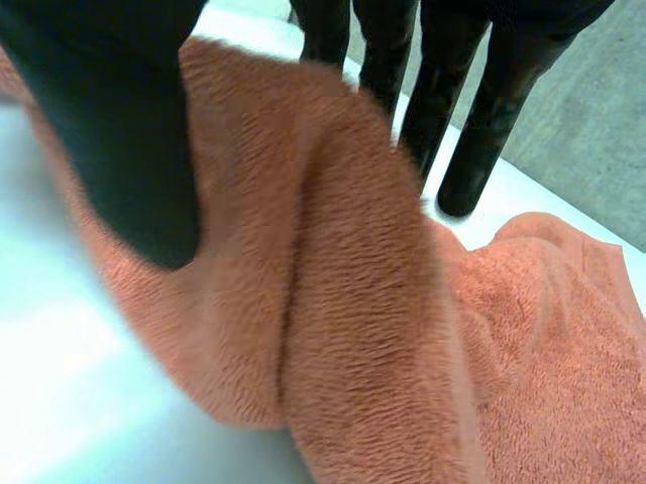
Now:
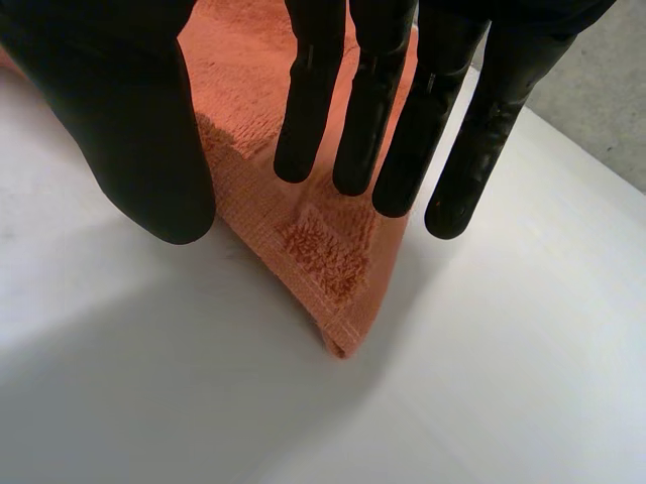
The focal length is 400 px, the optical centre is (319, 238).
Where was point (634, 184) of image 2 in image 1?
out of view
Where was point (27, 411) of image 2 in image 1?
out of view
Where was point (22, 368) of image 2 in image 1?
out of view
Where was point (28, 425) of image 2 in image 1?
out of view
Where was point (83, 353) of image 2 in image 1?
out of view
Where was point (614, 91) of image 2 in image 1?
out of view
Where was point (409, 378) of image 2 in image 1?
out of view
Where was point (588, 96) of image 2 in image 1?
out of view
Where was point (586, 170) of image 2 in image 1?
out of view
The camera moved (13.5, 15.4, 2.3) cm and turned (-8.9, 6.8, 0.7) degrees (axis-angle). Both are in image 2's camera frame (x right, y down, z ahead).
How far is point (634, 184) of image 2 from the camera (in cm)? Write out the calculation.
Same point in image 1: out of view, so can't triangulate
Depth by eye ≈ 50.5 cm
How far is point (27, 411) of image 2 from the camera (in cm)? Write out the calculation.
Same point in image 1: out of view, so can't triangulate
Depth by eye ≈ 9.8 cm
